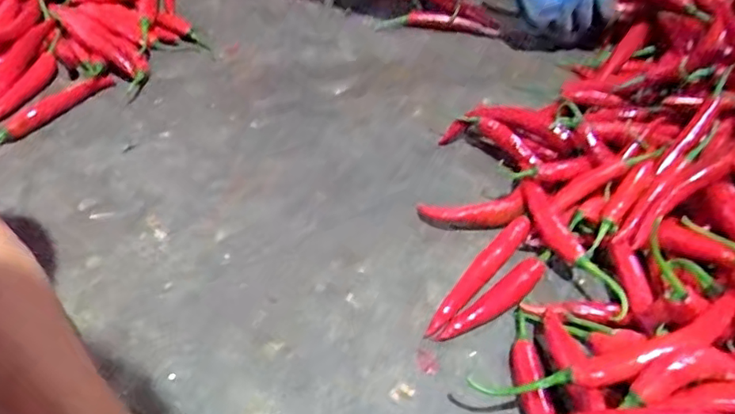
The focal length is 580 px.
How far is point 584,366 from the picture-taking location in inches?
14.04

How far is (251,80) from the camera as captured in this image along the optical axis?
2.099 ft

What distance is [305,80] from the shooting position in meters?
0.655

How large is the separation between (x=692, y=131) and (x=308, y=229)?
32.3 cm

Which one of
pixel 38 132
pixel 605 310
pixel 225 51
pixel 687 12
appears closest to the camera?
pixel 605 310

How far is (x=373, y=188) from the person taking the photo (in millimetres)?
532

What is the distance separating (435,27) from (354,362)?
0.458 metres

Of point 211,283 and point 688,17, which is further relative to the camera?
point 688,17

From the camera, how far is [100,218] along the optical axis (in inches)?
19.34

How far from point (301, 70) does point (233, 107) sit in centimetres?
11.2

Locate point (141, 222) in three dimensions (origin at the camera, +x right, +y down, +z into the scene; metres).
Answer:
(-0.198, 0.014, 0.488)

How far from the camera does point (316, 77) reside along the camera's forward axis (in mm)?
659

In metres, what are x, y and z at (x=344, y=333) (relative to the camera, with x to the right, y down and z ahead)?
(-0.017, 0.095, 0.431)

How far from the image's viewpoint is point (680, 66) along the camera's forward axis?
1.700 feet

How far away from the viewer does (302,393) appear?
39.9 centimetres

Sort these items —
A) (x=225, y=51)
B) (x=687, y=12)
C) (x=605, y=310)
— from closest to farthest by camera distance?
1. (x=605, y=310)
2. (x=687, y=12)
3. (x=225, y=51)

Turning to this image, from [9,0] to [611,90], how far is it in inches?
26.89

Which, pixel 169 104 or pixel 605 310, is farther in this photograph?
pixel 169 104

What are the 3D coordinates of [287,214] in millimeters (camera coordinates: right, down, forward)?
(-72, 7, 505)

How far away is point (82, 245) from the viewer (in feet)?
1.527

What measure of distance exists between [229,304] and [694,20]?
536mm

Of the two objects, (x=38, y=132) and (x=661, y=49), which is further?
(x=661, y=49)
